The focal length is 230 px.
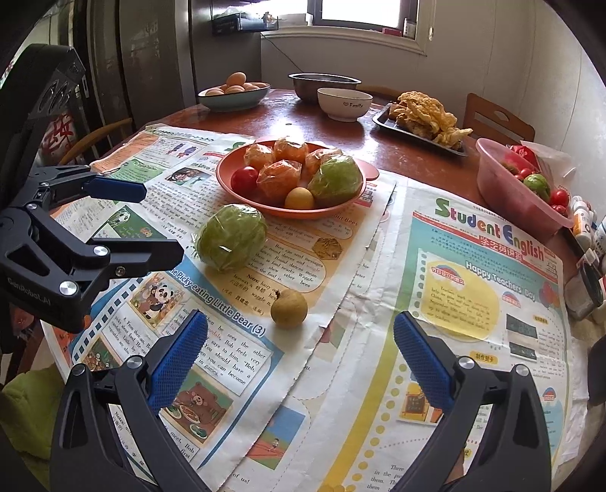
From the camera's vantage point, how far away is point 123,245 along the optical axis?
0.291 ft

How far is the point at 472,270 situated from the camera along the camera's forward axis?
17.7 centimetres

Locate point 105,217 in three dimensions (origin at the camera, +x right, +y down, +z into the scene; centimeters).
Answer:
(-23.9, -4.0, 20.9)

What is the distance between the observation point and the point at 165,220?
209 mm

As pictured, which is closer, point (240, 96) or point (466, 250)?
point (466, 250)

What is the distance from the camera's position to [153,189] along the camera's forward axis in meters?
0.241

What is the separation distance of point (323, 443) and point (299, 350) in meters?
0.062

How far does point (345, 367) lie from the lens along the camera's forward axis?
12.8 centimetres

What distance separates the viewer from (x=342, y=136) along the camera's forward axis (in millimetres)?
357

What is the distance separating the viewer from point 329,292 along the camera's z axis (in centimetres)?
16.3

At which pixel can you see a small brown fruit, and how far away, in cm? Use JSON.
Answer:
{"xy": [288, 308], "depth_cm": 13.4}

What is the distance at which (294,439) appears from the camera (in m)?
0.098

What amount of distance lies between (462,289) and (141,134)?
622 millimetres

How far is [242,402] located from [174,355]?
2.46 inches

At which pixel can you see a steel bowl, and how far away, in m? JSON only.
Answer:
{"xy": [324, 84], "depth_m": 0.431}

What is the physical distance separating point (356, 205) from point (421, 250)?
0.260ft

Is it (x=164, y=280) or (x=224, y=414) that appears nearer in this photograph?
(x=224, y=414)

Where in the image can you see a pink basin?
[507, 189]

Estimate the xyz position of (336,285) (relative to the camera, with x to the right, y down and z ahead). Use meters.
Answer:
(0.026, 0.026, 0.167)

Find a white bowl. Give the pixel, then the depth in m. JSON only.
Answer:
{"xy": [344, 103], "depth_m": 0.365}

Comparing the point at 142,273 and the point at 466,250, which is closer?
the point at 142,273
